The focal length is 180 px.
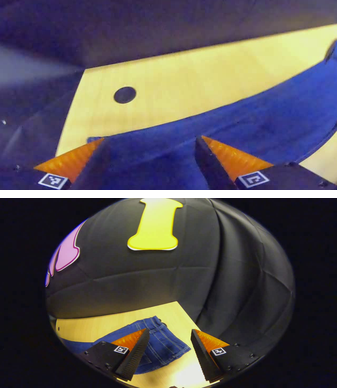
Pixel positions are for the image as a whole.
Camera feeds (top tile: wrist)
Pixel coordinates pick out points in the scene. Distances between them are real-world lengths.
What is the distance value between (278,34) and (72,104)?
638 millimetres

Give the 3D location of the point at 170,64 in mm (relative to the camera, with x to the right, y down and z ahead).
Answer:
(6, -85, 416)

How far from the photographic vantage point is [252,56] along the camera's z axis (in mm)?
412

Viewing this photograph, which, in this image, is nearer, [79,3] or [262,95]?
[79,3]

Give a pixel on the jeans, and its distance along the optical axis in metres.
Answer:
(240,125), 0.278 metres

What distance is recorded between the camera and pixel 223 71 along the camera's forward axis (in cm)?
38.9

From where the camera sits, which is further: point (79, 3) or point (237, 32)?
point (237, 32)

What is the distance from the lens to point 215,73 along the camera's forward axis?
0.385 metres

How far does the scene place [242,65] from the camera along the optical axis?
39.6 cm

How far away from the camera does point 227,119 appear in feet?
0.957

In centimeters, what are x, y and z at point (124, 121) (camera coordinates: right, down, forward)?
(-8.2, 5.9, 31.8)

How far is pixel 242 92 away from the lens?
1.116ft

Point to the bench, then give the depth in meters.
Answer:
(196, 76), 0.386 meters

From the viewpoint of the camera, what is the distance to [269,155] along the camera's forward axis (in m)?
0.232

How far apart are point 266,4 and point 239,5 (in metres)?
0.083

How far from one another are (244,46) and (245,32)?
0.153 feet

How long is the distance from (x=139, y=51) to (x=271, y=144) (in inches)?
14.16

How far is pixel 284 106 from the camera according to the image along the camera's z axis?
0.285 meters
